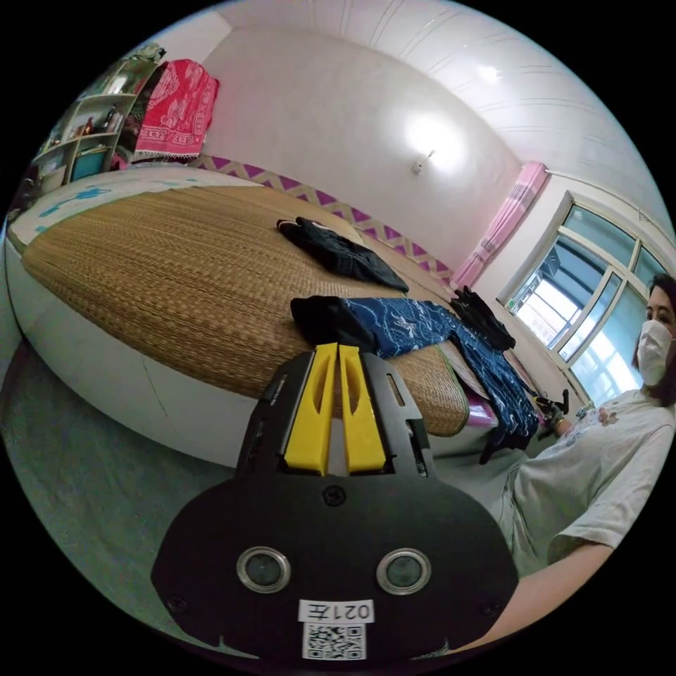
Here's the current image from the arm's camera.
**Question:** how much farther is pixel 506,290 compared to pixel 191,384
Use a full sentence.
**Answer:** The difference in camera distance, pixel 506,290 minus pixel 191,384, is 1.89 metres.

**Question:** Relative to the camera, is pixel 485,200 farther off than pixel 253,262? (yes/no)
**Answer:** yes

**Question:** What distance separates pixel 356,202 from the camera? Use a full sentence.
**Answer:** Along the camera's viewing axis, pixel 356,202 is 2.24 metres out.

